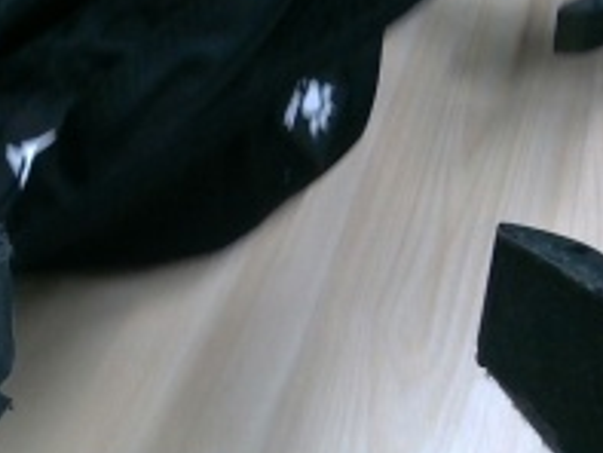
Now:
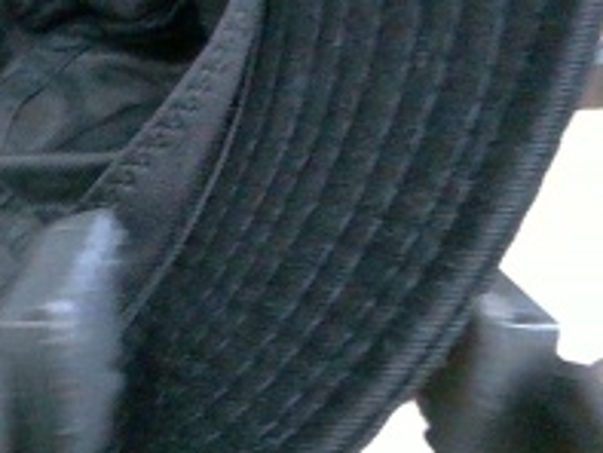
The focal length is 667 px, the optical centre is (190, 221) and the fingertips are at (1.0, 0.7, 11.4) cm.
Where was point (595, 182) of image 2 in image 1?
[581, 135]
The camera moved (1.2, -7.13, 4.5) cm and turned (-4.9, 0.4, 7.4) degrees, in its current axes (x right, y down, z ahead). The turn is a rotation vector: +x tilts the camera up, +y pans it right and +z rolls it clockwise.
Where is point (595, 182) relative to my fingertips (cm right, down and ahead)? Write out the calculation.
Same point in image 1: (581, 135)
Lens distortion: small
Corrected for the turn = (581, 135) rotated by (4.9, -0.4, -7.4) degrees = (564, 26)
Disparity in y = 26 − 182 = -156 px
Pixels from centre = 26 − 221 = -195 px
Depth = (focal length × move down − pixels from centre × move ahead) / disparity = (667 × (-7.13) − (-195) × 4.5) / (-156) = (-4755.71 − (-877.5)) / (-156) = -3878.21 / (-156) = 24.9 cm
Right of the camera ≈ 15.3 cm
Down from the camera ≈ -1.5 cm
From the fingertips = (right, down, depth) − fingertips = (15.3, -1.5, 24.9) − (1.0, 0.7, 11.4) = (14.3, -2.2, 13.5) cm
Between the fingers? no
